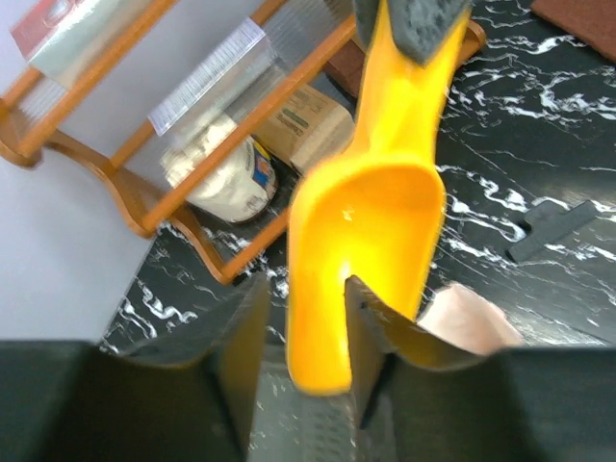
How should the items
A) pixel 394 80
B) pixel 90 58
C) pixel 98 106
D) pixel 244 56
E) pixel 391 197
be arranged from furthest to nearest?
1. pixel 98 106
2. pixel 244 56
3. pixel 90 58
4. pixel 391 197
5. pixel 394 80

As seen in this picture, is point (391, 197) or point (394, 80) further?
point (391, 197)

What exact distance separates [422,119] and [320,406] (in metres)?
0.33

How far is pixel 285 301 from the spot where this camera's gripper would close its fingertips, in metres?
0.38

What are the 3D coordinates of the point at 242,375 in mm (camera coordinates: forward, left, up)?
(97, 17, -37)

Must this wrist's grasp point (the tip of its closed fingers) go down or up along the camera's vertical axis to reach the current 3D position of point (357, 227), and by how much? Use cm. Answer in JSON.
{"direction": "up", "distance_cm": 2.2}

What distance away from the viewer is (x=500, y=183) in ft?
1.49

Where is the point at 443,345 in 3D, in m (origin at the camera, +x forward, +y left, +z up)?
(0.081, -0.029, -0.024)

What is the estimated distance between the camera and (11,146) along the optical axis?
13.28 inches

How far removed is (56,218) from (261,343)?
19.40 inches

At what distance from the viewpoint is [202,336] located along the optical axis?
0.276 ft

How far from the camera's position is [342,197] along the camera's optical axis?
134mm

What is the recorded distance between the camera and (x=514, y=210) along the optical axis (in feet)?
1.44

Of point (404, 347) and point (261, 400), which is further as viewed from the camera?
point (261, 400)

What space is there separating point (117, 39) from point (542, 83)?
48.8 centimetres

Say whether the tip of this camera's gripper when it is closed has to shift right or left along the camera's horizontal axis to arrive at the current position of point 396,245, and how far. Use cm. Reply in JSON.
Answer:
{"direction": "right", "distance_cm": 3.8}

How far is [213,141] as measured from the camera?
453 mm

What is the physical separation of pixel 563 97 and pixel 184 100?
0.46m

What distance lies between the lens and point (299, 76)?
420 mm

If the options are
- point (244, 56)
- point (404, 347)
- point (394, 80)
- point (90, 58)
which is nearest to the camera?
point (404, 347)

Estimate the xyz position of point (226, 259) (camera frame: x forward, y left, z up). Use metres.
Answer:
(0.572, 0.126, -0.038)

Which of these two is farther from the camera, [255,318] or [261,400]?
[261,400]

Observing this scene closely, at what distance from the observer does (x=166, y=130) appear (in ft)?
1.42

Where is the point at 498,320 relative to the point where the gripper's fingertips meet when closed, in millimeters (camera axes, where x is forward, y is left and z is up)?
(99, -128, -38)

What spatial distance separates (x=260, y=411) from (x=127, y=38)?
1.424 ft

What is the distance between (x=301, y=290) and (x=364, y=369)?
0.201ft

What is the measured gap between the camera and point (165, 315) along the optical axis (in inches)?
23.22
